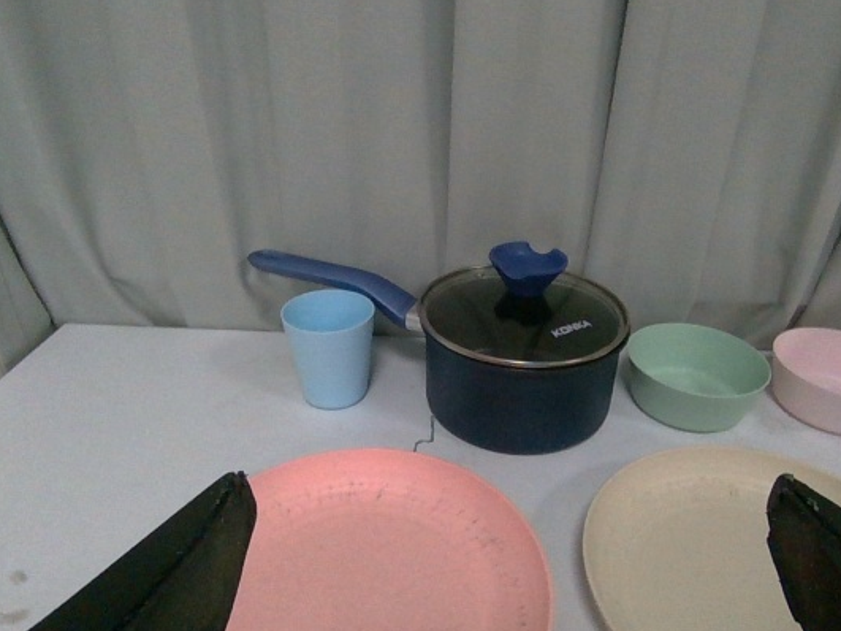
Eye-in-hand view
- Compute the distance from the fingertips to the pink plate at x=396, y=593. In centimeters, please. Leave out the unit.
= 31.2
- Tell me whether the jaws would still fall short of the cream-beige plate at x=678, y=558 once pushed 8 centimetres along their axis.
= yes
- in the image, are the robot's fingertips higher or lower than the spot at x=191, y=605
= higher
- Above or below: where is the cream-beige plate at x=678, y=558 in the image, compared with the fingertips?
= below
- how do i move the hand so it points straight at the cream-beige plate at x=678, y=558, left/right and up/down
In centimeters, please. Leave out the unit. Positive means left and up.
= [-14.6, -25.4]
